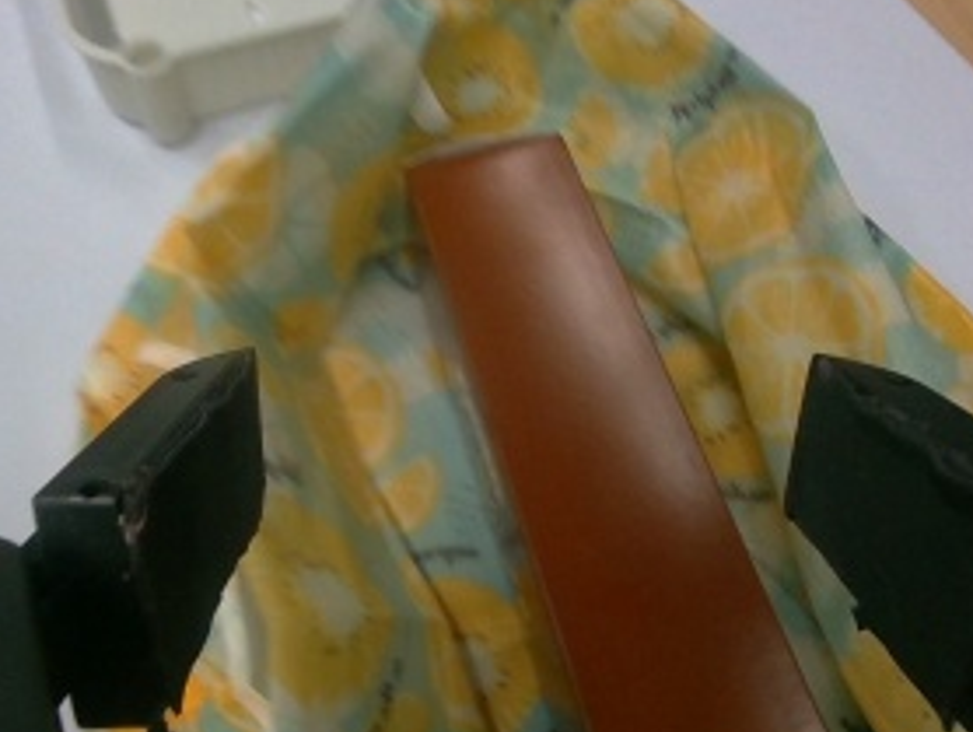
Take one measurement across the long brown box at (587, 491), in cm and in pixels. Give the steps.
Physical span: about 4.8 cm
Edge pixels: (521, 520), (698, 444)
Span in pixels = sqrt((698 - 521)^2 + (520 - 444)^2) = 193 px
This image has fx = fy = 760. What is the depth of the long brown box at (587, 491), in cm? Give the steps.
Distance = focal length * physical span / span in pixels = 760 * 4.8 / 193 = 18.9 cm
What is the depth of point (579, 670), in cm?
16.1
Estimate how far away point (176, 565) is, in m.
0.07
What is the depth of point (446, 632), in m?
0.20
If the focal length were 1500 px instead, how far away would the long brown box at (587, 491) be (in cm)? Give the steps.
Distance = focal length * physical span / span in pixels = 1500 * 4.8 / 193 = 37.3 cm
